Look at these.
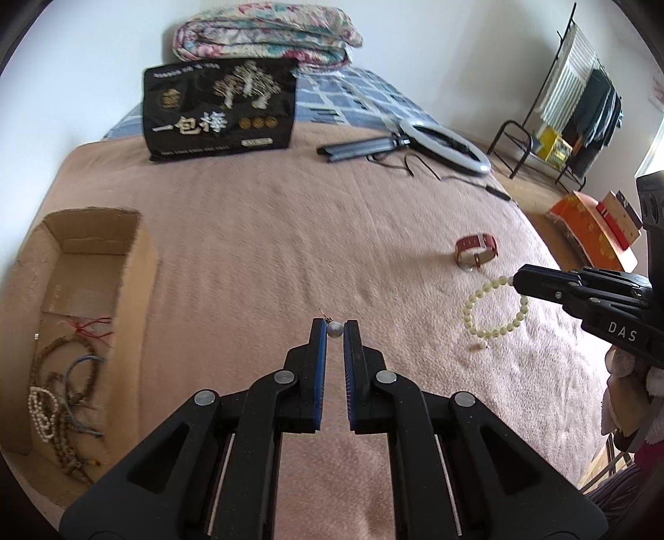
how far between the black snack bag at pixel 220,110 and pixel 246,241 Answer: 21.2 cm
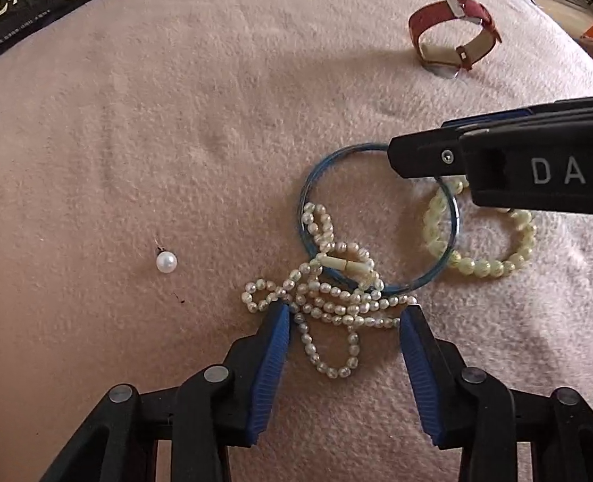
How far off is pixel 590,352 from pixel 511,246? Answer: 7.9 cm
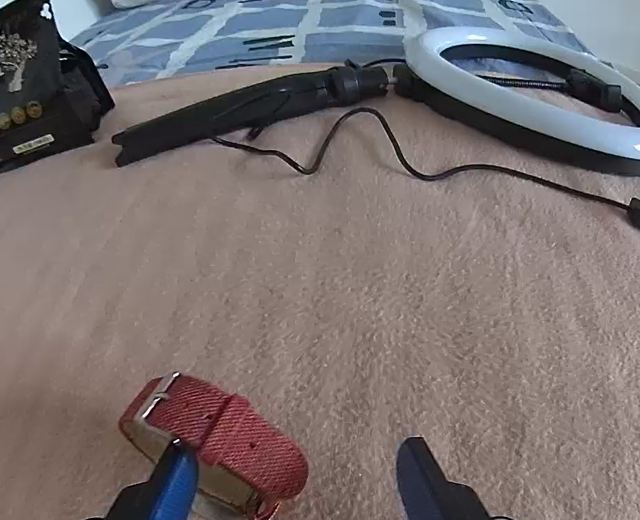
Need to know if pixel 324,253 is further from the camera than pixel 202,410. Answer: yes
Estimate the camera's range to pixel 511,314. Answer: 17.9 cm
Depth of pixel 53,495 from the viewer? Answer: 13.4 cm
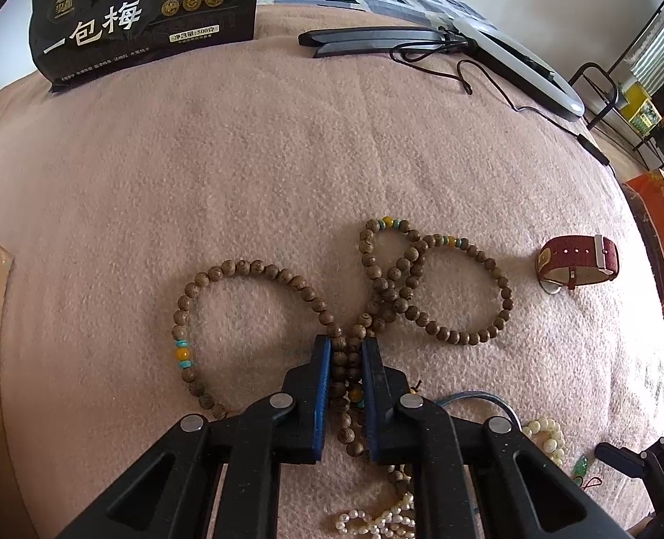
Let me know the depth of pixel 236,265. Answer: 12.3 cm
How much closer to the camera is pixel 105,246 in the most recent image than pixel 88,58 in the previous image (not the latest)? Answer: 20.0 cm
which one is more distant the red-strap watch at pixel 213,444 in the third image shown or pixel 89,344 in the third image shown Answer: pixel 89,344 in the third image shown
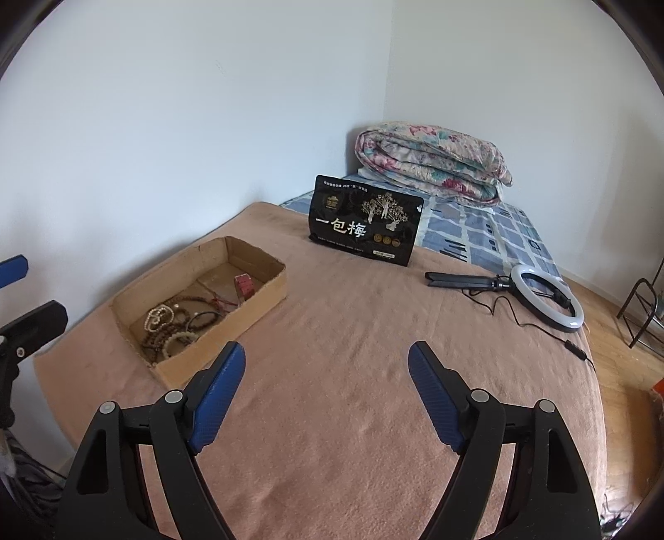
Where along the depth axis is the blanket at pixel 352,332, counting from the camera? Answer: 37.5 cm
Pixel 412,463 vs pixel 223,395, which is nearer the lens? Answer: pixel 223,395
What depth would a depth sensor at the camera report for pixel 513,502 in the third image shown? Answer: 12.4 cm
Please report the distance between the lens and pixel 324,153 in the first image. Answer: 38.5 cm
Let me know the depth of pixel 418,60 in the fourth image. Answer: 22.3 cm
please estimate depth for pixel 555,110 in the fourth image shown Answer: 25.4 cm
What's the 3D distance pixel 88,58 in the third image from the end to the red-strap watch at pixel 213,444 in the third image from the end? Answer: 36.2 cm
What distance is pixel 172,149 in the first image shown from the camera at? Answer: 29.8 cm
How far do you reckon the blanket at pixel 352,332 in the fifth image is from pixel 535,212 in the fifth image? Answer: 158.2 cm
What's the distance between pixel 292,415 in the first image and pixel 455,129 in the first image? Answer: 217.8 cm
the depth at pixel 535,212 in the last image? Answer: 117.0 cm
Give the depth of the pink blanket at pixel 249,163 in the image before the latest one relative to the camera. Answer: 14.6 cm
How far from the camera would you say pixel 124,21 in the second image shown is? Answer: 19.7 cm
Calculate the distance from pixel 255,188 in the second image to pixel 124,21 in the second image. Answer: 20.8 cm
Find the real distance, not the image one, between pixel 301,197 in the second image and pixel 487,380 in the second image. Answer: 10.1 cm
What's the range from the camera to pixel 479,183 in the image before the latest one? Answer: 17.0 cm
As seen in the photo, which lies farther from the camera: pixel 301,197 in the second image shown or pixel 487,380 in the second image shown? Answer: pixel 301,197 in the second image shown
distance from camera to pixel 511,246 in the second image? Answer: 13.3 cm
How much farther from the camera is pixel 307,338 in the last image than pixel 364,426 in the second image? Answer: 25.4 cm
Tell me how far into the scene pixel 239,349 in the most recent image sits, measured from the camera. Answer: 10.8 cm
